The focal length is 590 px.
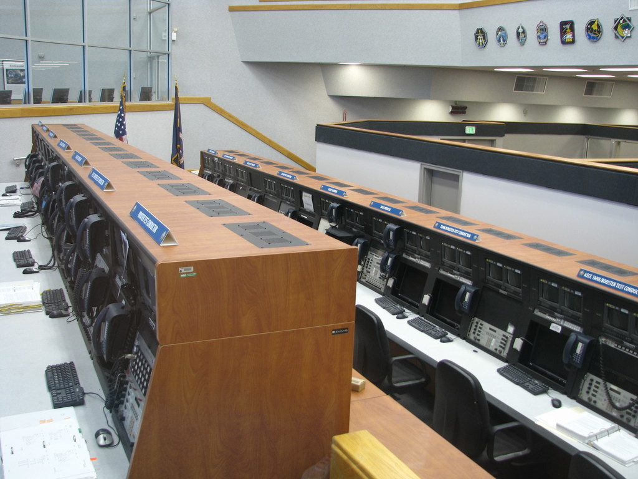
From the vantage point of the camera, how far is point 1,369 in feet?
8.42

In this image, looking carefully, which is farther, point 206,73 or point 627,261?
point 206,73

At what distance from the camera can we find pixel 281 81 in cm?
1334

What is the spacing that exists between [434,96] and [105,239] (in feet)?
36.4

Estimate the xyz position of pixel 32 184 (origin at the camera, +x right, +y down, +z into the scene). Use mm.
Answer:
(-3139, -603, 6426)

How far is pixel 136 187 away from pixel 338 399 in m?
1.66

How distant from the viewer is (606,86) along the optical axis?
1475cm

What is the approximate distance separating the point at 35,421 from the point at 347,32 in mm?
10390

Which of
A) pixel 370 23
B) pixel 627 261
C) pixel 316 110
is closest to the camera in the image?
pixel 627 261

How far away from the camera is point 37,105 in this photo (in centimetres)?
894

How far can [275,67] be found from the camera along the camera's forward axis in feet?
43.4

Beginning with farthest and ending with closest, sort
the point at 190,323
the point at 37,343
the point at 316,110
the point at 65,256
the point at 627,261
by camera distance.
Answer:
the point at 316,110
the point at 627,261
the point at 65,256
the point at 37,343
the point at 190,323

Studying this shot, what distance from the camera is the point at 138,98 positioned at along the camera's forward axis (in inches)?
446

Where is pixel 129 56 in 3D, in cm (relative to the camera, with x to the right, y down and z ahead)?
(-354, -343, 1100)

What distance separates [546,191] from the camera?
5.67m

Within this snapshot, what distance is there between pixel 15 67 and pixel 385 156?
18.9 ft

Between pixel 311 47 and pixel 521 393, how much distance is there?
9812 mm

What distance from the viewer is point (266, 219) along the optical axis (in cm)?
235

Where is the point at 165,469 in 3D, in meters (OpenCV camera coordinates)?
(-0.47, 0.70, 1.80)

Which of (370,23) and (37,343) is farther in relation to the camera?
(370,23)

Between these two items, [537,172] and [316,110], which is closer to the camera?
[537,172]

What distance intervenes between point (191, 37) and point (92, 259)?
1032cm

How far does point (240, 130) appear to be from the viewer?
42.8 ft
